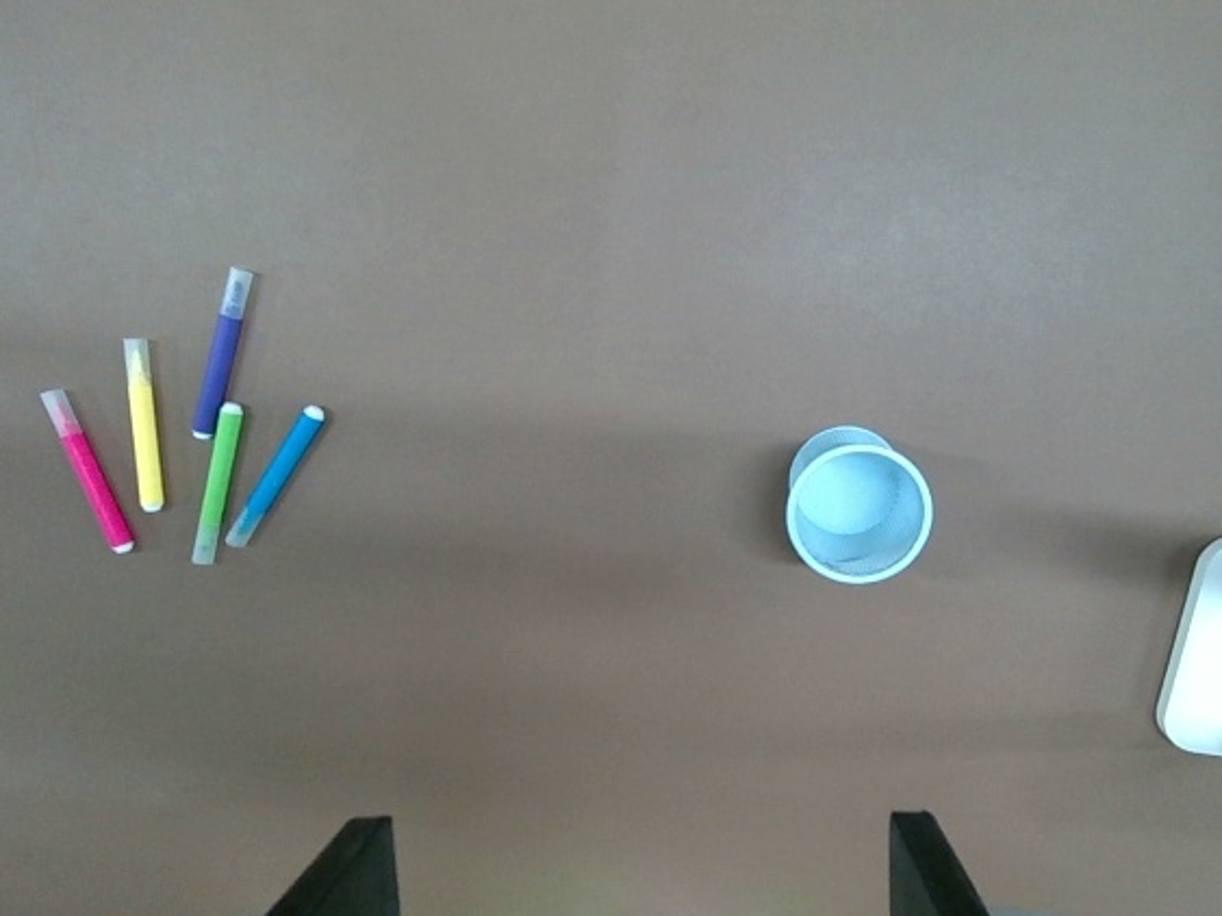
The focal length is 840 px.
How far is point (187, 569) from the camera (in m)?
0.670
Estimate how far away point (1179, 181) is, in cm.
55.2
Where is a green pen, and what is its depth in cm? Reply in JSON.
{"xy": [228, 417], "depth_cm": 62.5}
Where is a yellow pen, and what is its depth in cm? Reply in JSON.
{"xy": [137, 348], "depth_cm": 62.2}
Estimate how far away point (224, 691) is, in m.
0.693
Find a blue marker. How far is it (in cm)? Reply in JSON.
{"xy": [307, 428], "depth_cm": 62.3}
